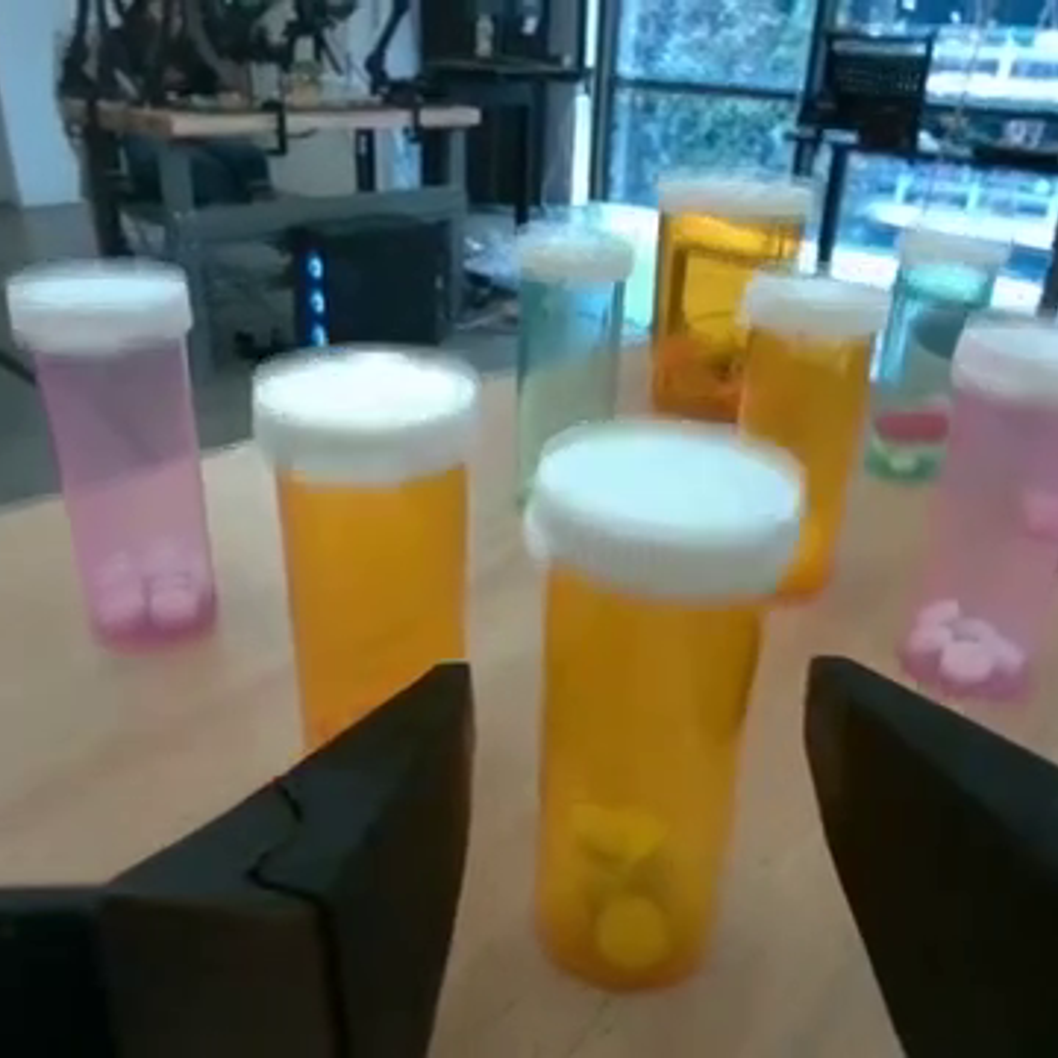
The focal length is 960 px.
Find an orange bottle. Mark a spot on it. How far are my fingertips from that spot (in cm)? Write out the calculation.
Where the fingertips would meet: at (638, 704), depth ≈ 11.0 cm
Orange bottle: at (650, 697), depth ≈ 9.8 cm
Forward = object depth - fingertip depth = 9.8 - 11.0 = -1.2 cm
Right of the fingertips ≈ 0.0 cm
Down from the fingertips ≈ -0.3 cm
Distance = √(forward² + right² + down²) = √((-1.2)² + 0.0² + (-0.3)²) = 1.2 cm
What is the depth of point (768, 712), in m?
0.16
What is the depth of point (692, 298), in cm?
27.1
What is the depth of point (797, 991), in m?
0.11
